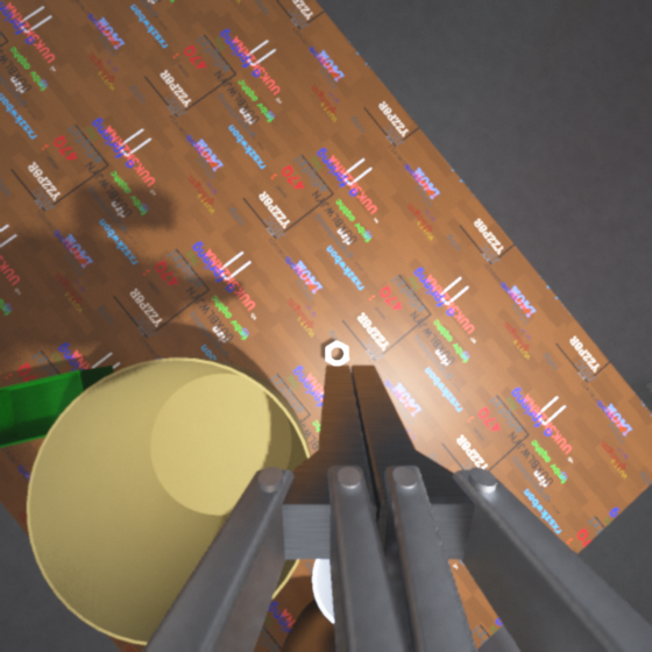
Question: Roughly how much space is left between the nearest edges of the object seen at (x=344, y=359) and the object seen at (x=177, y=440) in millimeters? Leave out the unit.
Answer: 62

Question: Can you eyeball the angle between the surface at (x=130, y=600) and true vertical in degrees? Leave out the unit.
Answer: 6

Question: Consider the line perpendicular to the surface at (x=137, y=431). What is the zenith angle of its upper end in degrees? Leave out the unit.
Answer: 69

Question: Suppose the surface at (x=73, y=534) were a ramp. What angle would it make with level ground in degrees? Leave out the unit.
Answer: 84

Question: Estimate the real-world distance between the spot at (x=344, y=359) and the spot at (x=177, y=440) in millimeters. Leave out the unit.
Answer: 210

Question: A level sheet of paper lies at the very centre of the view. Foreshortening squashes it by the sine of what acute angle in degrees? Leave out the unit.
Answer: 86

